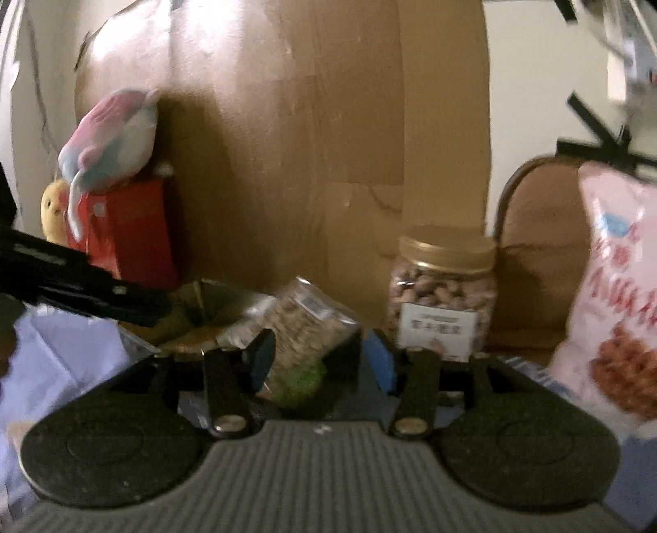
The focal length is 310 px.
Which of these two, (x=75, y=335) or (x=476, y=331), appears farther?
(x=75, y=335)

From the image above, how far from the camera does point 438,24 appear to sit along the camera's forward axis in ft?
0.679

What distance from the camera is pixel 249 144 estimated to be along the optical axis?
13.30 inches

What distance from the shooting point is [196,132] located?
14.25 inches

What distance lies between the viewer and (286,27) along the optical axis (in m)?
0.257

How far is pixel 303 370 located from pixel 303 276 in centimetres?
19.1

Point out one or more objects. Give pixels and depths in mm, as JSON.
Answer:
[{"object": "open dark box", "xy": [205, 308], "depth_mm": 337}]

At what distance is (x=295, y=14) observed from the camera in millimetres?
247

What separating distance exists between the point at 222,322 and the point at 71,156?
0.987ft

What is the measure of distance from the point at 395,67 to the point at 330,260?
22.7cm

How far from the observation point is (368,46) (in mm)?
240

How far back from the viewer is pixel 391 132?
27.3 cm

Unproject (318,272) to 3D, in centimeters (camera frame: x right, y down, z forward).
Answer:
(-0.4, 1.0, 37.5)

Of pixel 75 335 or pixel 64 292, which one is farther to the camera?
pixel 75 335

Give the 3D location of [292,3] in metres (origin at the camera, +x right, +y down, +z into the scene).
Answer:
(-0.032, -0.285, 0.241)

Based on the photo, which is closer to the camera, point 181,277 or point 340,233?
point 340,233

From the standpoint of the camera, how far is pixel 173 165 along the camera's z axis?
1.309 feet

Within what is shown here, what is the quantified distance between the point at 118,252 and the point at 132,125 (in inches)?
6.53
